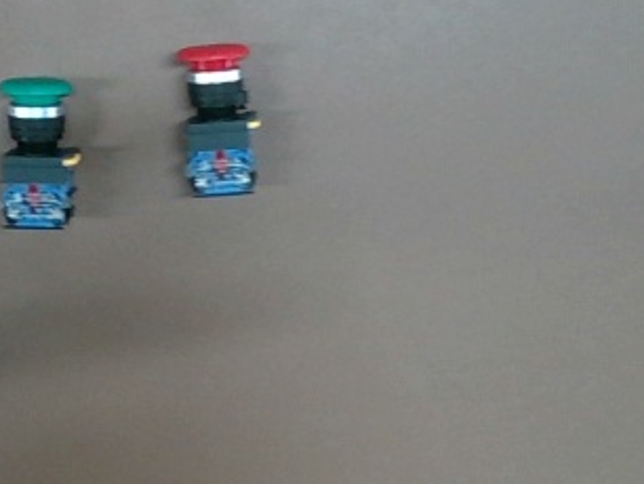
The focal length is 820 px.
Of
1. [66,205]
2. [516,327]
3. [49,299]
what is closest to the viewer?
[66,205]

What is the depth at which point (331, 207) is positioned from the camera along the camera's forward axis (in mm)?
464

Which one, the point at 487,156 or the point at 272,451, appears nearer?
the point at 487,156

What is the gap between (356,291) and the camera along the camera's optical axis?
478 millimetres

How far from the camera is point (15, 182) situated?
0.41m

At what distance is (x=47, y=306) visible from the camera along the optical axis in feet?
1.51

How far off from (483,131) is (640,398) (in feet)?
0.63

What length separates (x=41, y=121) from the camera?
16.04 inches

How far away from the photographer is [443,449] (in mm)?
508

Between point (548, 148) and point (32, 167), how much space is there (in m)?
0.28

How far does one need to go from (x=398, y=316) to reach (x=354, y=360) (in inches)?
1.46

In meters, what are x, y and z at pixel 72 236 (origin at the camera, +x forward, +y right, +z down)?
(0.452, -0.142, -0.003)

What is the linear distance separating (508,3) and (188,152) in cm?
19.2

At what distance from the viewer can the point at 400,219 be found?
47.0 cm

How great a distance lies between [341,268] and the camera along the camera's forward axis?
474 millimetres

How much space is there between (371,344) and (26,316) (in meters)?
0.20

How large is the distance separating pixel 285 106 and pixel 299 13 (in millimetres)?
50

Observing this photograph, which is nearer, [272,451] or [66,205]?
[66,205]

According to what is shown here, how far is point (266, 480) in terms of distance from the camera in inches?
19.75

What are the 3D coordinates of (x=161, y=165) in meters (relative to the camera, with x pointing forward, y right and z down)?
(0.448, -0.090, -0.043)

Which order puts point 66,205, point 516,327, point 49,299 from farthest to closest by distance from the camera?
point 516,327 → point 49,299 → point 66,205

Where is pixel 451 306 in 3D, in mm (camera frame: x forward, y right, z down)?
(486, 74, 37)

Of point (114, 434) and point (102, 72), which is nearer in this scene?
point (102, 72)
